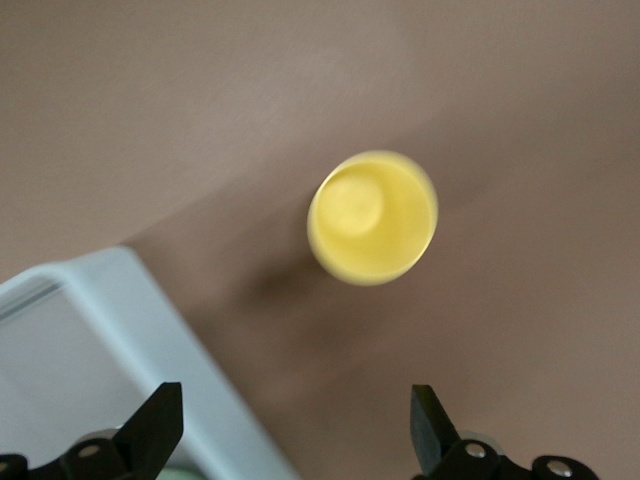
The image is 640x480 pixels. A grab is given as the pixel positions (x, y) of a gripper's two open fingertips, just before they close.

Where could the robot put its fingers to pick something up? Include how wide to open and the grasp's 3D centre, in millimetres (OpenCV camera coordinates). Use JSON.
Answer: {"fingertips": [[332, 271], [401, 158]], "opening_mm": 90, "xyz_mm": [30, -19, 265]}

